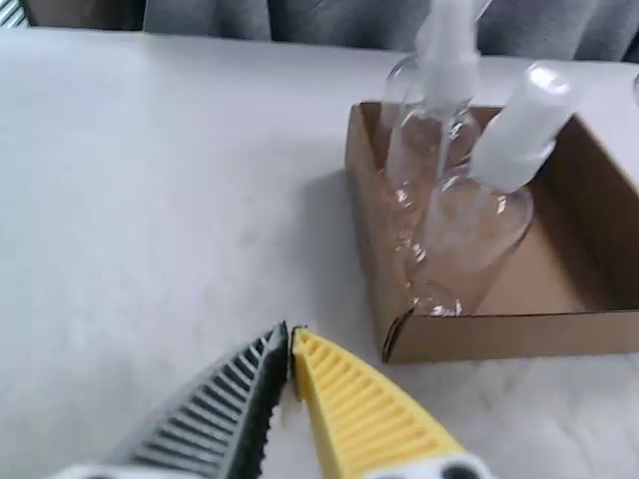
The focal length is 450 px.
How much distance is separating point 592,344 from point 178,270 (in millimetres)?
219

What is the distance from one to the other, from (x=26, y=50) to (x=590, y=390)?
1.540 feet

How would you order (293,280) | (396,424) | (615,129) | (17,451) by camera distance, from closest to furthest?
(396,424) → (17,451) → (293,280) → (615,129)

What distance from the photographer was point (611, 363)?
23.7cm

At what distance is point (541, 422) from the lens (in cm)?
21.4

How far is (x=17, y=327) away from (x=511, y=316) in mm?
232

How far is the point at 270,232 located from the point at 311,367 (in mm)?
168

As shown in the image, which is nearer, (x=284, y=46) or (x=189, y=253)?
(x=189, y=253)

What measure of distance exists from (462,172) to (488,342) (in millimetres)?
86

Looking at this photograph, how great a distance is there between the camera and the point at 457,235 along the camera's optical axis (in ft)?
0.63

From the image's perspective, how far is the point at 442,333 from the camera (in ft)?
0.66

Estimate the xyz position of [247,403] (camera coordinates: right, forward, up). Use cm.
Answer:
(-1.6, 9.5, -3.4)

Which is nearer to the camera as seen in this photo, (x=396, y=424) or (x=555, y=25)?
(x=396, y=424)

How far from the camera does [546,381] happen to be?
0.23m

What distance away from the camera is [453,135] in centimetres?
20.4

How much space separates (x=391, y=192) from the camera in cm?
24.3

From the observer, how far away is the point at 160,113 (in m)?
0.34

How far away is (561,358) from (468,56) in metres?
0.16

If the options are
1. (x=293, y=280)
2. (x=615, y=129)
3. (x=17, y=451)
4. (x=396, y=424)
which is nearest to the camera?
(x=396, y=424)

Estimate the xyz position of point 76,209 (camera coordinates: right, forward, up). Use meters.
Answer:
(-0.147, 0.272, 0.019)

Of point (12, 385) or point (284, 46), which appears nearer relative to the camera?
point (12, 385)

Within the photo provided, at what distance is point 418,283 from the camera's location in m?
0.25

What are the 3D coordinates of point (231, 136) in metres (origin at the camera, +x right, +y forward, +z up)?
(-0.066, 0.330, 0.077)
